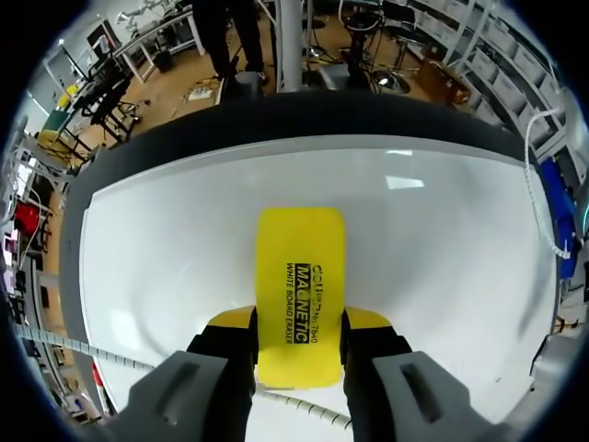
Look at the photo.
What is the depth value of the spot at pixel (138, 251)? The camera is 136 mm from the spot at pixel (138, 251).
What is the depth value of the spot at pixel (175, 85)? The camera is 1338 mm from the spot at pixel (175, 85).
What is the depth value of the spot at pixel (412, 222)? The camera is 139 mm from the spot at pixel (412, 222).
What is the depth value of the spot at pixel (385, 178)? The camera is 149 mm from the spot at pixel (385, 178).
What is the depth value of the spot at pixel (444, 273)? The camera is 128 mm from the spot at pixel (444, 273).
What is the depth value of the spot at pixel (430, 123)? The camera is 165 mm from the spot at pixel (430, 123).
